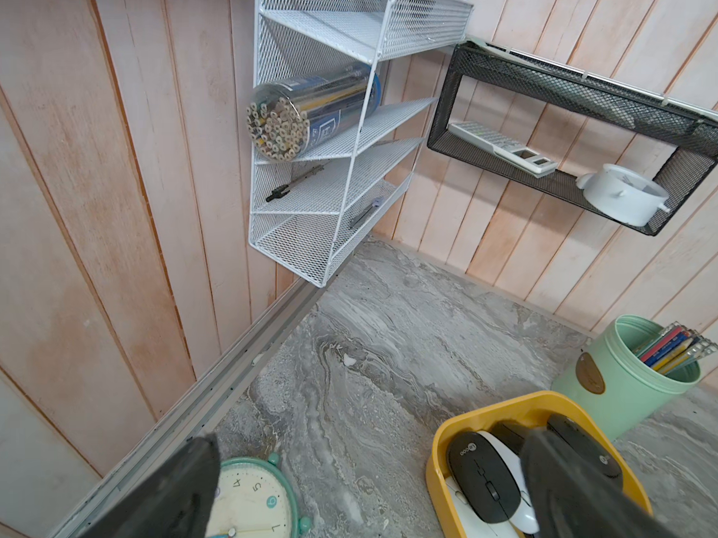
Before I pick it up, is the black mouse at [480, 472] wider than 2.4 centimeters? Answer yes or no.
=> yes
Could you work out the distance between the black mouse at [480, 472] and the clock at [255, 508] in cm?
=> 24.5 centimeters
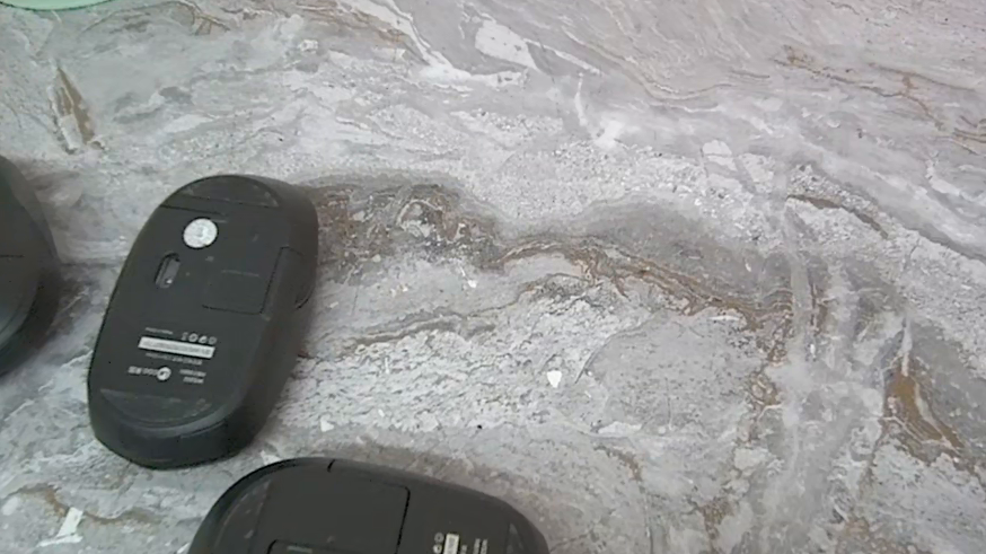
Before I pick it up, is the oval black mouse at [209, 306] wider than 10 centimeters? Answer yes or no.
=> no
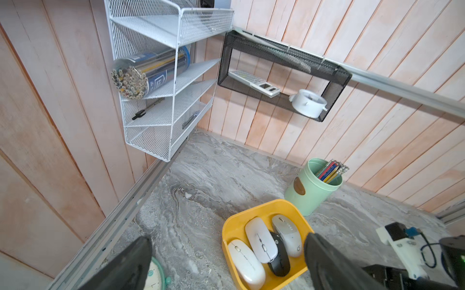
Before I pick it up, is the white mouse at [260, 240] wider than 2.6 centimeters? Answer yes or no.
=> yes
